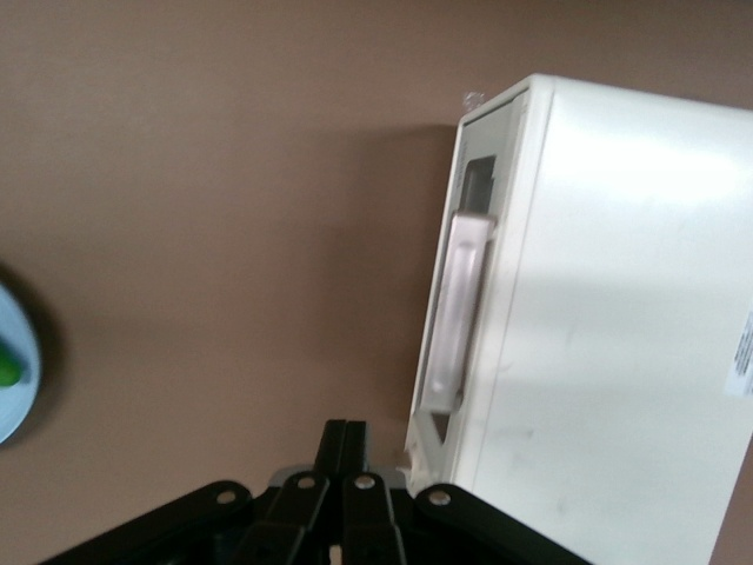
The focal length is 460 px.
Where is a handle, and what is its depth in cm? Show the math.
Pixel: (458, 311)
Endpoints: (439, 412), (475, 213)
Apparent size = sqrt((475 - 439)**2 + (412 - 213)**2) = 202 px
Physical size ~ 13.2 cm
Distance = focal length * physical size / apparent size = 460 * 13.2 / 202 = 30.1 cm
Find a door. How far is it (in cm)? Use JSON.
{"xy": [477, 190], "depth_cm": 33.6}
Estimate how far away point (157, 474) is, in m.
0.500
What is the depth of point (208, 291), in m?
0.463
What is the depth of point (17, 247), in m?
0.437
